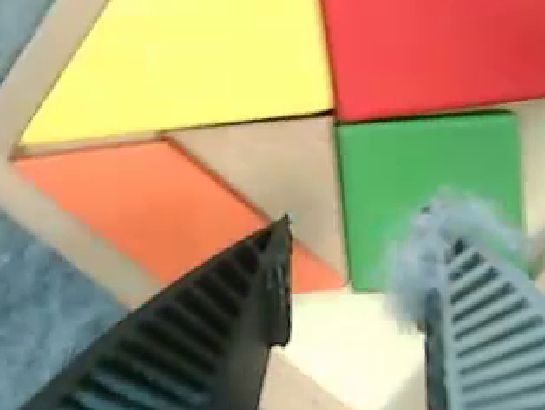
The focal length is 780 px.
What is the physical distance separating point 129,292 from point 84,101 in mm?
43

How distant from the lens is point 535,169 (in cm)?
15.7

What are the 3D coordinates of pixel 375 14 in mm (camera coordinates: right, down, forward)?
(20, -37, 149)

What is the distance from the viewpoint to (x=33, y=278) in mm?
191

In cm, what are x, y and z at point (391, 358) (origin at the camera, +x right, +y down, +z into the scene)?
(2.6, 3.3, 17.5)

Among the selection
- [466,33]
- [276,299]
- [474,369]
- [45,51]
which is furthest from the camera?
[45,51]

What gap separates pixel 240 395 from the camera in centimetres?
11.1

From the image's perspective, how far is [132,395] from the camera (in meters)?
0.094

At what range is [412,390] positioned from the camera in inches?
6.91

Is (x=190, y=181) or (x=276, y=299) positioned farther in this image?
(x=190, y=181)

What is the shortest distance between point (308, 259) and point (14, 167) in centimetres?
6.7

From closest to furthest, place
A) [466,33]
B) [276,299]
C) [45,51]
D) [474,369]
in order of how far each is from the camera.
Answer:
[474,369], [276,299], [466,33], [45,51]

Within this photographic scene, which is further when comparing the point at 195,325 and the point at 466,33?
the point at 466,33

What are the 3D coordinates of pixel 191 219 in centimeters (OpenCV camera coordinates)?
(-1.7, 0.3, 17.0)

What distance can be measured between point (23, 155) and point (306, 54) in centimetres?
6.7

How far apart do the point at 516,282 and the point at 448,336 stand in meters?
0.015

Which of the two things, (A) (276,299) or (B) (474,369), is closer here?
(B) (474,369)

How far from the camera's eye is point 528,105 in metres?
0.154

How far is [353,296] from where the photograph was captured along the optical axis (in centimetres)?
17.2

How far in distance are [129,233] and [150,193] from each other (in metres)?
0.011

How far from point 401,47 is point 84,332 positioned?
101mm

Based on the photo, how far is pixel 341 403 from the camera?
181 millimetres

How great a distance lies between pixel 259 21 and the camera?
0.508 ft
